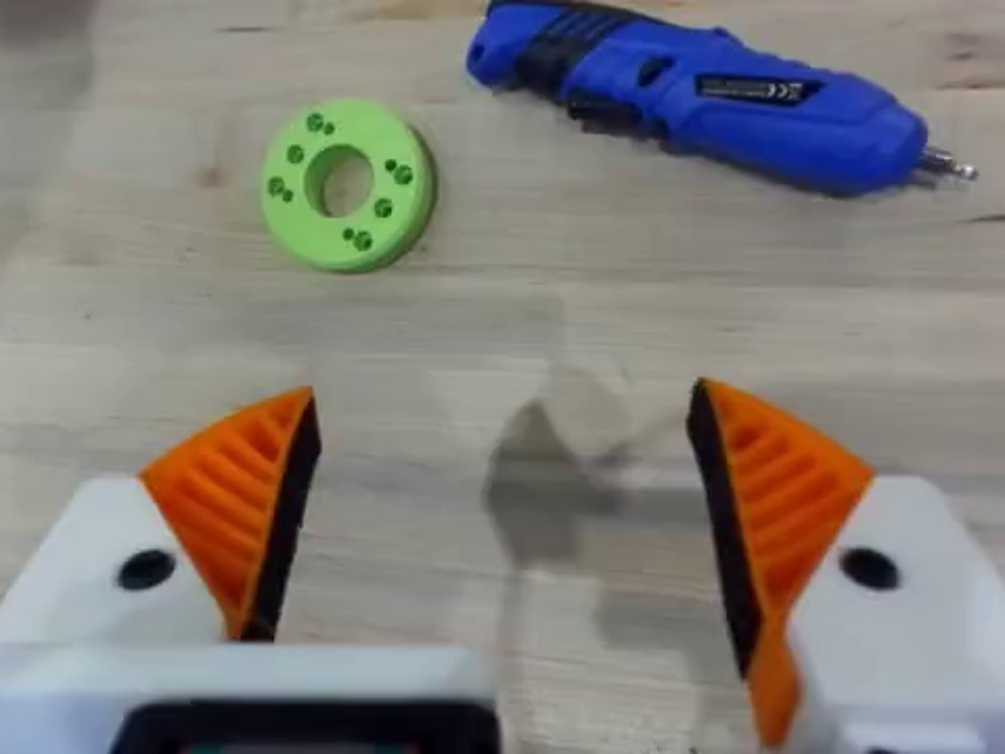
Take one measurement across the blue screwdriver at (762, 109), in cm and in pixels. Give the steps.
Real size ≈ 23.2 cm
Opposite edges: (479, 30), (975, 169)
Size in pixels = √((975 − 479)² + (169 − 30)²) = 515 px
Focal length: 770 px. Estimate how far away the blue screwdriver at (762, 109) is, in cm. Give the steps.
Distance = focal length × real size / size in pixels = 770 × 23.2 / 515 = 34.7 cm
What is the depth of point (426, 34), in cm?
40.4
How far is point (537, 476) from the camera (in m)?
0.37
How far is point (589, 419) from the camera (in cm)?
36.9
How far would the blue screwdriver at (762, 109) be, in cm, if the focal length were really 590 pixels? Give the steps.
Distance = focal length × real size / size in pixels = 590 × 23.2 / 515 = 26.6 cm
